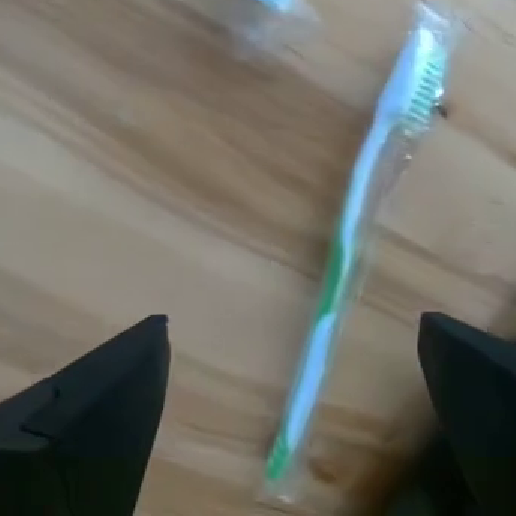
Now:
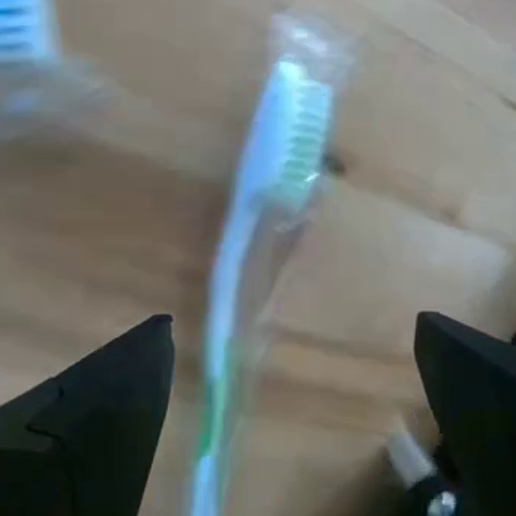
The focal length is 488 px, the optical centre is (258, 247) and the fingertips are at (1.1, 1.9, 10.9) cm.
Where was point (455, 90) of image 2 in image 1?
out of view
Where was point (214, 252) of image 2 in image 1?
[355, 160]
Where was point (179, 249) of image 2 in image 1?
[331, 154]
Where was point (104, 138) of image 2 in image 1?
[302, 65]
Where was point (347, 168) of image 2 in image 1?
[449, 112]
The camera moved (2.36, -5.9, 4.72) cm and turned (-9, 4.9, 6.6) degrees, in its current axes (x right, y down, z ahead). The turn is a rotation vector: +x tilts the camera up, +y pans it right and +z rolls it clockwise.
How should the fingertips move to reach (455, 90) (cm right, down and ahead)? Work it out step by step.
Match in image 1: out of view, so can't triangulate
Depth by eye ≈ 10.8 cm
Right of the camera = (x − centre x) × depth / focal length = (455 − 258) × 10.8 / 488 = 4.4 cm
Down from the camera = (y − centre y) × depth / focal length = (90 − 247) × 10.8 / 488 = -3.5 cm
From the fingertips = (right, down, depth) − fingertips = (4.4, -3.5, 10.8) − (1.1, 1.9, 10.9) = (3.3, -5.4, -0.1) cm
Between the fingers? no
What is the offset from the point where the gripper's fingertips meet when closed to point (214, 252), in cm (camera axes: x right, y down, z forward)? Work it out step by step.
Match in image 1: (355, 160)
Lens distortion: small
Without the rotation = (355, 160) rotated by (9, -4.9, -6.6) degrees = (300, 71)
Shift in y = 71 − 252 = -181 px
Pixels from centre = 71 − 247 = -176 px
Depth = (focal length × move down − pixels from centre × move ahead) / shift = (488 × (-5.9) − (-176) × 4.72) / (-181) = (-2879.2 − (-830.72)) / (-181) = -2048.48 / (-181) = 11.3 cm
Right of the camera = (x − centre x) × depth / focal length = (214 − 258) × 11.3 / 488 = -1.0 cm
Down from the camera = (y − centre y) × depth / focal length = (252 − 247) × 11.3 / 488 = 0.1 cm
From the fingertips = (right, down, depth) − fingertips = (-1.0, 0.1, 11.3) − (1.1, 1.9, 10.9) = (-2.1, -1.8, 0.4) cm
Between the fingers? maybe
